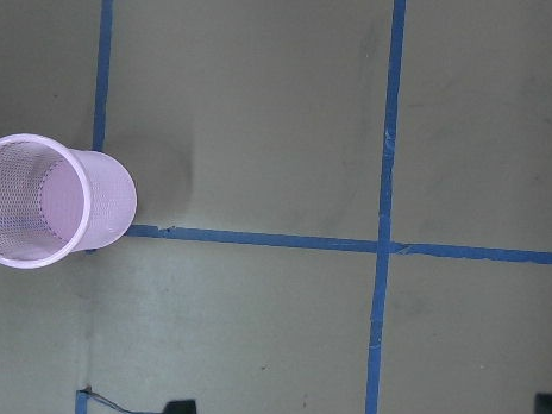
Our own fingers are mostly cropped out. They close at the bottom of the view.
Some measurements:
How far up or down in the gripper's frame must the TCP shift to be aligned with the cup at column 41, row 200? up by 3.1cm
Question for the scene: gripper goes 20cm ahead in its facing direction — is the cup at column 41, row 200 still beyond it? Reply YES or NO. YES
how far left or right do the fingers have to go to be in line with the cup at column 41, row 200 left by 24.9cm
